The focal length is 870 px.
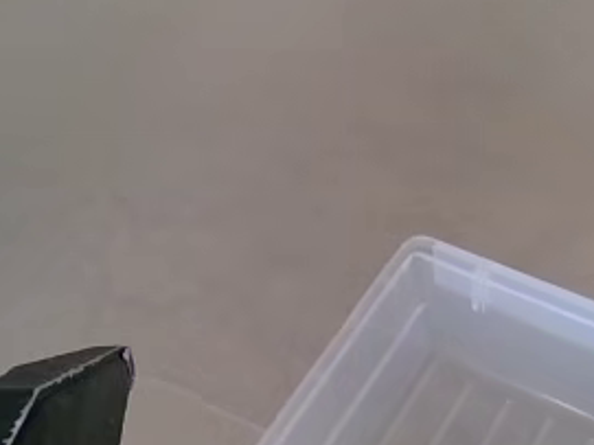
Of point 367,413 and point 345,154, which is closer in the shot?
point 367,413

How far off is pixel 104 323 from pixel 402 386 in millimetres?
108

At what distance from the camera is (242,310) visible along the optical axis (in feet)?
0.980

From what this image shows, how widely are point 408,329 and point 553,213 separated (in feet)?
0.270

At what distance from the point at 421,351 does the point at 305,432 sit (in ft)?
0.188

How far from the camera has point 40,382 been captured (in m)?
0.080

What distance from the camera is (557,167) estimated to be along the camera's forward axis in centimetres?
31.5

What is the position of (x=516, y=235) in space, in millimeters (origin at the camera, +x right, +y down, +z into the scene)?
(77, 5, 300)

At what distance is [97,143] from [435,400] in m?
0.180

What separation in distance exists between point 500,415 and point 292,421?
75 mm

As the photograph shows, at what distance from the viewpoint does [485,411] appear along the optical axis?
0.261 meters

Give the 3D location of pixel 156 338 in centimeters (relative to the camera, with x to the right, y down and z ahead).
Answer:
(-4.8, 4.0, 29.6)

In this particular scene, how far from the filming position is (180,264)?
0.315 meters

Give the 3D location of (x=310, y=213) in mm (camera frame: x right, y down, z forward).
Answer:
(5, -3, 321)

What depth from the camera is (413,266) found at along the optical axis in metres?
0.244

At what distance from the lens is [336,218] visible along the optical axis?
31.7 cm

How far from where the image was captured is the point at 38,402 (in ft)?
0.250

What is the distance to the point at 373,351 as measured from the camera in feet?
0.797

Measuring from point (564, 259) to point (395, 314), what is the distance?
0.079m
